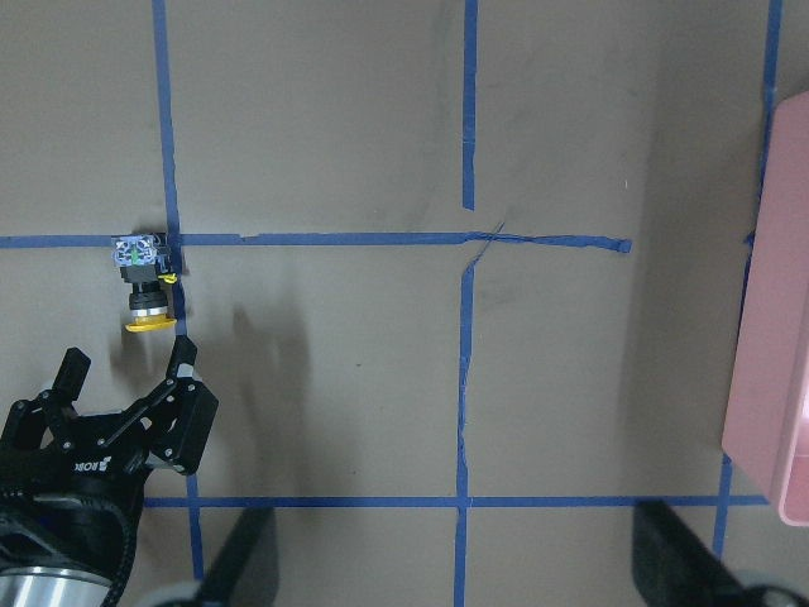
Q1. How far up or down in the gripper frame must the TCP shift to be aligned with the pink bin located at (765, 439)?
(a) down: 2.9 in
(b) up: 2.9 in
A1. a

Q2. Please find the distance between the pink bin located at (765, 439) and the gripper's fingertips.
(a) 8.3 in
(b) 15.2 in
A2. b

